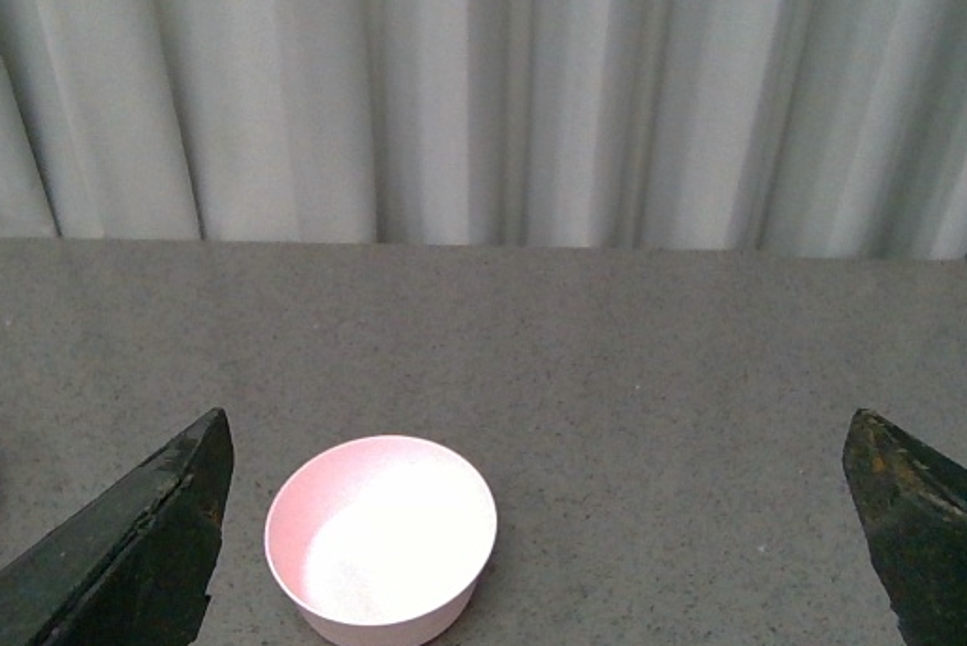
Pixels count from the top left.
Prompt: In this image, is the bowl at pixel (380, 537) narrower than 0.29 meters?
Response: yes

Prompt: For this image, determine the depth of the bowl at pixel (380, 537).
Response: around 17 inches

